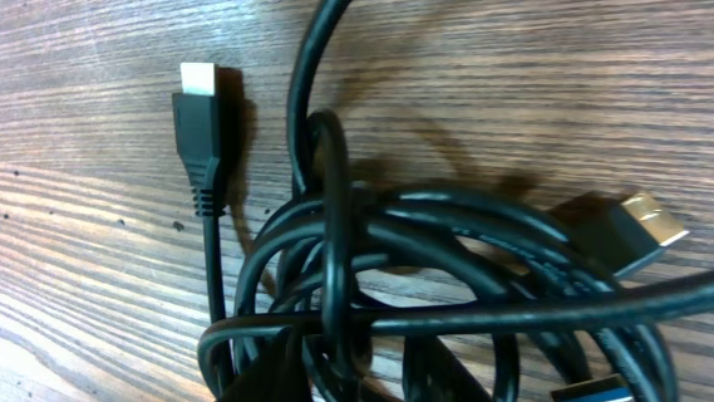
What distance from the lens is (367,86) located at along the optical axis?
114mm

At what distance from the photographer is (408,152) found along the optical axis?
4.50 inches

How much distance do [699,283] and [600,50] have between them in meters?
0.054

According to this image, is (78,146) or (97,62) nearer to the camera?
(97,62)

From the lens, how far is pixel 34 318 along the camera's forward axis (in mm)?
247

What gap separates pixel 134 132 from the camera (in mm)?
161

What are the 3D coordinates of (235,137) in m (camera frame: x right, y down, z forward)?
(-0.041, -0.021, 0.138)

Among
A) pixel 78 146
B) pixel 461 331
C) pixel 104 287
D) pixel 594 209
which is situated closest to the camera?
pixel 461 331

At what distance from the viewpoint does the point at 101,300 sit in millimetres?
207

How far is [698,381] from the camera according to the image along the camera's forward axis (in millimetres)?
98

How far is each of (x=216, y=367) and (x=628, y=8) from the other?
14.1 cm

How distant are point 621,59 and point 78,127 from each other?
19.9 centimetres

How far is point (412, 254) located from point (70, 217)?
0.626 feet

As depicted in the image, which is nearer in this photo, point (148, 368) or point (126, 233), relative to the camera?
point (126, 233)

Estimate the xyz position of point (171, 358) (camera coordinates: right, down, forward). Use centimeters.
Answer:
(-8.8, 7.5, 19.4)

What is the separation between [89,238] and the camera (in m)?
0.196

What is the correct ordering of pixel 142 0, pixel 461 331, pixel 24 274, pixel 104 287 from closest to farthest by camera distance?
pixel 461 331 < pixel 142 0 < pixel 104 287 < pixel 24 274

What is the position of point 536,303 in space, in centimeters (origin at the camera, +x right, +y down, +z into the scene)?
(3.1, 1.8, 7.0)

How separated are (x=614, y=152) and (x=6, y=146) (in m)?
0.263

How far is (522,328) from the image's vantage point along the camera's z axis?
71mm

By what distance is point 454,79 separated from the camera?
103mm

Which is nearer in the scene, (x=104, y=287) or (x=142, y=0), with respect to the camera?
(x=142, y=0)

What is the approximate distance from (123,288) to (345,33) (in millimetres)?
162
